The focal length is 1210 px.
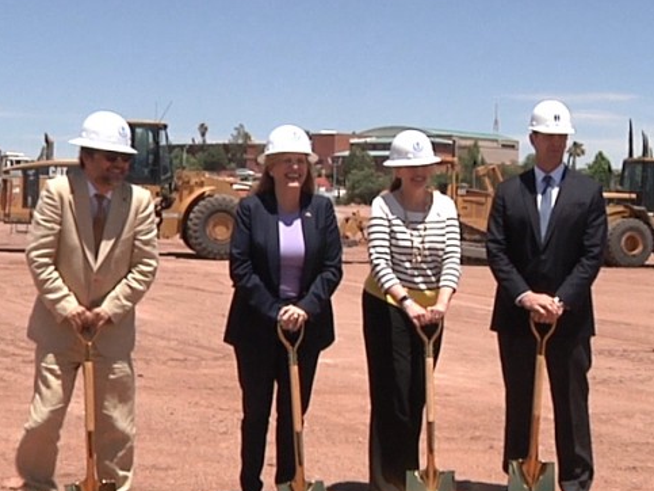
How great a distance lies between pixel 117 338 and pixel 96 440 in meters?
0.51

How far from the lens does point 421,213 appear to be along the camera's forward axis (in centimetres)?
602

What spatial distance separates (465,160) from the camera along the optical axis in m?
48.2

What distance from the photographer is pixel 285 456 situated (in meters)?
5.91

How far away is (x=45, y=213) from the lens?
5470 mm

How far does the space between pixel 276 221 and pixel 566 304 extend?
1481 millimetres

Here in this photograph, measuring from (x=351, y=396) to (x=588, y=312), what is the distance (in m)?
3.55

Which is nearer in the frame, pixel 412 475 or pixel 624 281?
pixel 412 475

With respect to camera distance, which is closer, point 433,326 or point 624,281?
point 433,326

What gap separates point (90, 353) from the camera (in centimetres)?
549

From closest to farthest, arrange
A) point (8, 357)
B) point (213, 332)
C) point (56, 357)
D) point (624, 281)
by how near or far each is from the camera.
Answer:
point (56, 357) → point (8, 357) → point (213, 332) → point (624, 281)

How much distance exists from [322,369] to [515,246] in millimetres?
4693

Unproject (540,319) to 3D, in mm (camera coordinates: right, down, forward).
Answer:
(1050, 362, 5899)

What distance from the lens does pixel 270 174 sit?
229 inches

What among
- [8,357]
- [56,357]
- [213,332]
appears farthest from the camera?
[213,332]

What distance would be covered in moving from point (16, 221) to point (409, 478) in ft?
66.7

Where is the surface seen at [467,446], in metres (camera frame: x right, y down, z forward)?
(0.90, 1.29, 7.70)

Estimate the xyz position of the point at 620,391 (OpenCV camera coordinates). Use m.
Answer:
(2.46, 1.22, 10.04)

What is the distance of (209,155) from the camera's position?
249ft

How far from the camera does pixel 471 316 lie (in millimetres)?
15718

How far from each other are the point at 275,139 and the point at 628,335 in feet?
30.3

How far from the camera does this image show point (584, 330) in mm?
6055

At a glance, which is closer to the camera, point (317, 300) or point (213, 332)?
point (317, 300)
